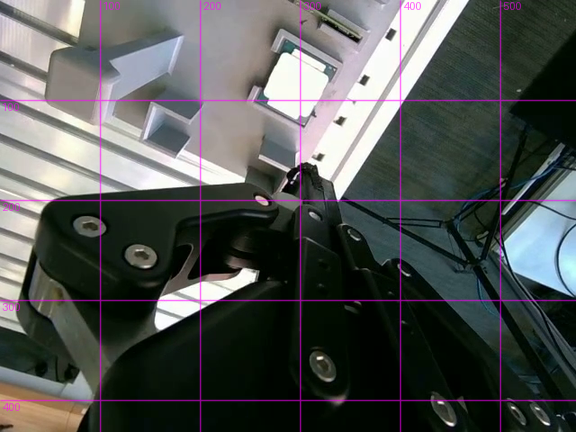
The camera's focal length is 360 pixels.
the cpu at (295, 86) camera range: 0.286 m
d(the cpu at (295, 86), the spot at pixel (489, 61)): 1.038 m
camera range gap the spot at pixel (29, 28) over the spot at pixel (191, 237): 0.194 m
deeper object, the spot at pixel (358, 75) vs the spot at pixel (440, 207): the spot at pixel (440, 207)
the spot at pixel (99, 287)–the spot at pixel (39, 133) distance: 0.345 m
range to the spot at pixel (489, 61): 1.057 m
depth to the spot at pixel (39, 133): 0.338 m
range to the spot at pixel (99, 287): 0.071 m
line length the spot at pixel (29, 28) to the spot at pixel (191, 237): 0.312 m
